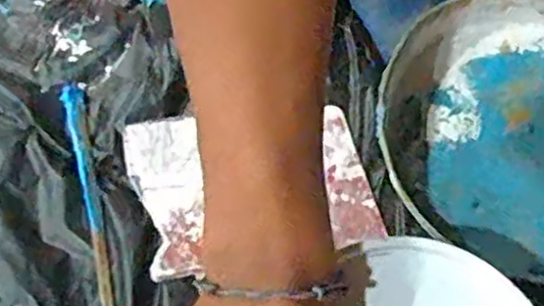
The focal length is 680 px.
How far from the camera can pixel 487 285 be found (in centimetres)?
32.7

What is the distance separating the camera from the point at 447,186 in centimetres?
47.4

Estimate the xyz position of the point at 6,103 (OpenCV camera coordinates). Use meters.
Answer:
(-0.190, -0.036, 0.501)

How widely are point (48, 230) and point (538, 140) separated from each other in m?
0.345

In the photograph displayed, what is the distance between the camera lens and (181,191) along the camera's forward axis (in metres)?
0.474

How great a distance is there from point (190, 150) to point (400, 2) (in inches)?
7.52

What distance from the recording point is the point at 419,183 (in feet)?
1.563

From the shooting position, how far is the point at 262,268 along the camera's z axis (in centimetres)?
28.5

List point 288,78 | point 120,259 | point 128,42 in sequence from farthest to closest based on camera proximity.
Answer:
1. point 128,42
2. point 120,259
3. point 288,78

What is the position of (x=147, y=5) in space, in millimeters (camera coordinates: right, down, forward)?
(-96, -114, 526)

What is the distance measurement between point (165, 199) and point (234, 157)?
202 millimetres

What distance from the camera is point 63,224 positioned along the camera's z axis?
1.552 feet

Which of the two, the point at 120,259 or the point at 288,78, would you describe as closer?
the point at 288,78

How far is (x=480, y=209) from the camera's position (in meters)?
0.470

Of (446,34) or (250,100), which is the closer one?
(250,100)

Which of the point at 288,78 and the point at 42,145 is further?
the point at 42,145

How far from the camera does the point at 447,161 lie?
18.83 inches

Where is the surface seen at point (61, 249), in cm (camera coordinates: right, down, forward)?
(-13.9, 6.3, 46.9)

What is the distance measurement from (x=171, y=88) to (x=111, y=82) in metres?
0.046

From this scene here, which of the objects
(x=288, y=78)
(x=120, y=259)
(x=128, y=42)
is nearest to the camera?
(x=288, y=78)

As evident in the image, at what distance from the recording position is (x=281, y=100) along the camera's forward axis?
0.899ft

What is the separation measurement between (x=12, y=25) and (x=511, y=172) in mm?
386

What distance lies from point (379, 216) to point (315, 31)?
22.4 centimetres
